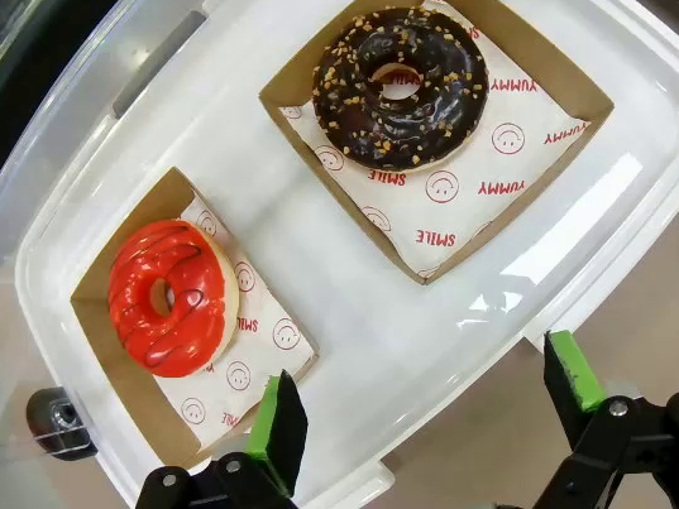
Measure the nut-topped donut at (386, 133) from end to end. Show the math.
Actual size ≈ 9.4 cm
Edge pixels: (314, 109), (485, 67)
Apparent size = √((485 - 314)² + (109 - 67)²) = 176 px
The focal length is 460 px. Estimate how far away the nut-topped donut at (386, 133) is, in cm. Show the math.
Depth = focal length × actual size / apparent size = 460 × 9.4 / 176 = 24.6 cm
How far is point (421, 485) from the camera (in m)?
0.217
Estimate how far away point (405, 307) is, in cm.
22.9
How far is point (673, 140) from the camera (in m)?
0.220
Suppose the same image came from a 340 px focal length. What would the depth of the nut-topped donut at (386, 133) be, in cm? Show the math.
Depth = focal length × actual size / apparent size = 340 × 9.4 / 176 = 18.2 cm
